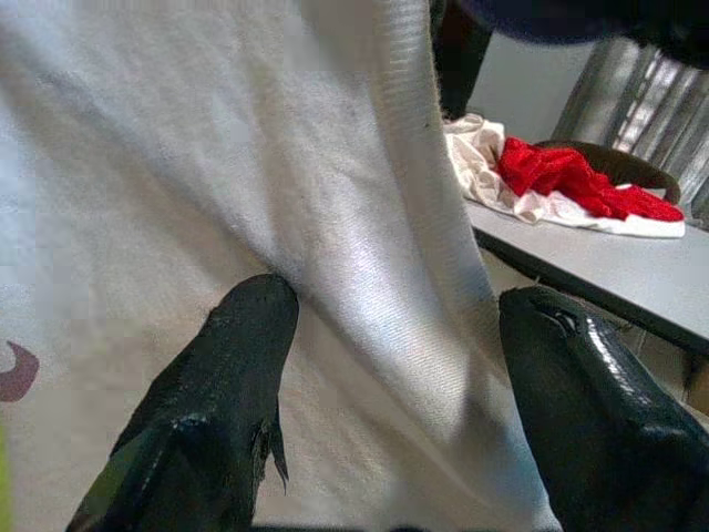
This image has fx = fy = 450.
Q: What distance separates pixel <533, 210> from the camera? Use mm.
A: 750
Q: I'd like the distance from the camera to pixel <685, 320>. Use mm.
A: 536
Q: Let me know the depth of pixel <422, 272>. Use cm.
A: 9.3
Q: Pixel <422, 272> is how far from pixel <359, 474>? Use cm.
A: 5.5
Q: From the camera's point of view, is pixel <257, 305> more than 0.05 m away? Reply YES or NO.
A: YES.
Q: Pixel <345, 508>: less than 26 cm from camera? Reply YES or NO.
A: YES.
